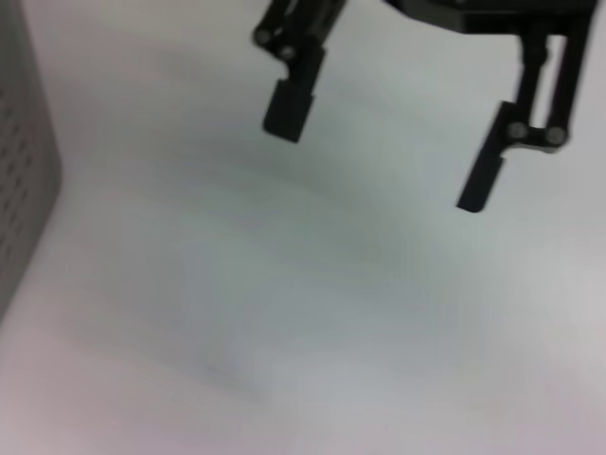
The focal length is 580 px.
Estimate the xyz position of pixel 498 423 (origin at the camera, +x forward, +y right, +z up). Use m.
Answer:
(0.273, 0.095, -0.090)

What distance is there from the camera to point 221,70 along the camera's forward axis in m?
0.325

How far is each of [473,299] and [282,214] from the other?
10.7cm

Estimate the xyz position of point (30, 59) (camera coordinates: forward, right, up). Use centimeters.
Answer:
(19.8, -9.0, 5.8)

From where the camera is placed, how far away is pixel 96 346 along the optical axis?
0.820 feet

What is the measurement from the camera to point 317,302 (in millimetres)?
279

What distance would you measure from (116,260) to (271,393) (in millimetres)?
93

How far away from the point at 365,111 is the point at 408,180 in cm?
4.9

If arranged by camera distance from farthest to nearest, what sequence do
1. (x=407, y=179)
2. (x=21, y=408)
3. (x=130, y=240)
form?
(x=407, y=179) > (x=130, y=240) > (x=21, y=408)

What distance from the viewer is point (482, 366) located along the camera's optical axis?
28.3 cm

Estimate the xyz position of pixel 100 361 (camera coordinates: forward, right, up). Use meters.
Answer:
(0.248, -0.083, -0.056)

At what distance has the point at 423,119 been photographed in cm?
33.9

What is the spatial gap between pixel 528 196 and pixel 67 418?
262mm

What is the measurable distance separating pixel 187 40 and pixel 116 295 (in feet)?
0.506

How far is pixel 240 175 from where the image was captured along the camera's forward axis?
299mm

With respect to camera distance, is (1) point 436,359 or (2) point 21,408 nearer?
(2) point 21,408

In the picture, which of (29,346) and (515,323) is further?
(515,323)

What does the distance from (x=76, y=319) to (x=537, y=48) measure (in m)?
0.207

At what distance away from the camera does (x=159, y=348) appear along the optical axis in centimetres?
25.5

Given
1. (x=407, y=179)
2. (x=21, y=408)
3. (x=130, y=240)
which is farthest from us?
(x=407, y=179)

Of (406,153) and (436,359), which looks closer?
(436,359)

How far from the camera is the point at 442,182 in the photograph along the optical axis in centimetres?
32.3

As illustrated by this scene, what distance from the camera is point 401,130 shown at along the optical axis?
0.333m
